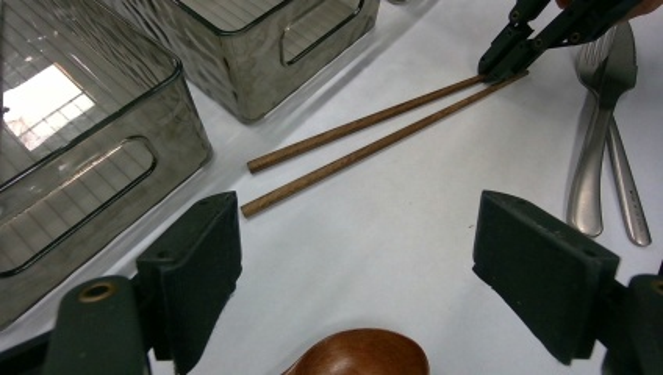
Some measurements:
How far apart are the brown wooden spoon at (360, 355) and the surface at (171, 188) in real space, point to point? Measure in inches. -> 5.6 in
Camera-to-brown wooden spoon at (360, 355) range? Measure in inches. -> 6.6 in
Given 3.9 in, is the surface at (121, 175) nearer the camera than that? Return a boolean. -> false
